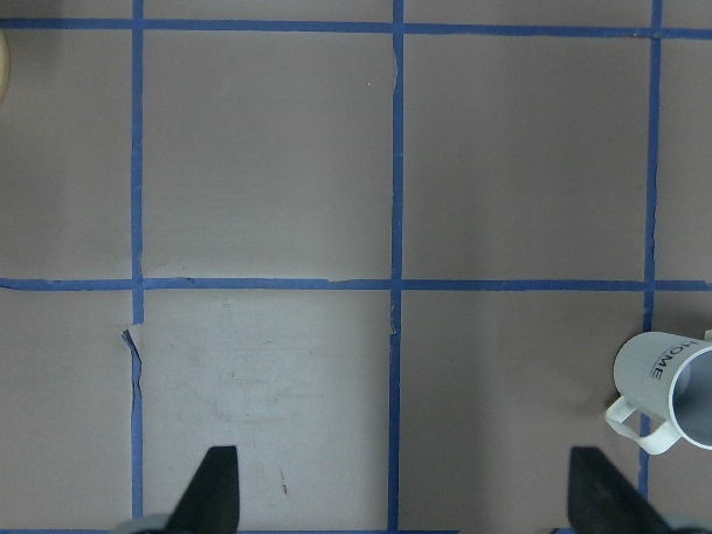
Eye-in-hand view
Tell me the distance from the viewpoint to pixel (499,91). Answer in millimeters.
506mm.

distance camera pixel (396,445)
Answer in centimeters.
51.4cm.

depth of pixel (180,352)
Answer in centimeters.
50.7cm.

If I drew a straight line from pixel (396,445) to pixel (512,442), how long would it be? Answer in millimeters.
110mm.

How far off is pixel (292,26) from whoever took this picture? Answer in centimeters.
50.0cm.

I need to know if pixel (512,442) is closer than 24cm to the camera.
No.

